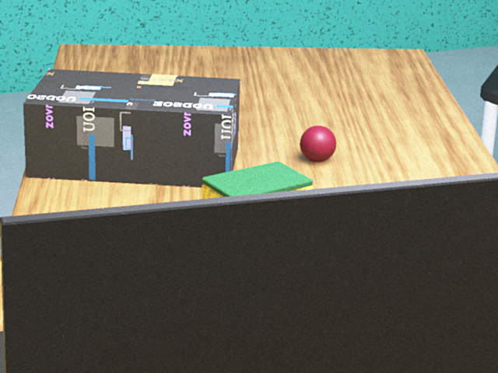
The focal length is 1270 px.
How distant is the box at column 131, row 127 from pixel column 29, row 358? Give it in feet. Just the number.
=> 2
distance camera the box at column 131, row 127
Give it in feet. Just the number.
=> 4
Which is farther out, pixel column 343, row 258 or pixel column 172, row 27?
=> pixel column 172, row 27
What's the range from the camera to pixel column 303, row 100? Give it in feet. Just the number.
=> 5
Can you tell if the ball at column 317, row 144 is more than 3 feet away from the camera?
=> yes
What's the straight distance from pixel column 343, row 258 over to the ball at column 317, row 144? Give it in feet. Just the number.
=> 2
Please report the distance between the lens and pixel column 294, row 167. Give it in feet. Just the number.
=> 4
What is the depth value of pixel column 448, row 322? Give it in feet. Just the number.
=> 3
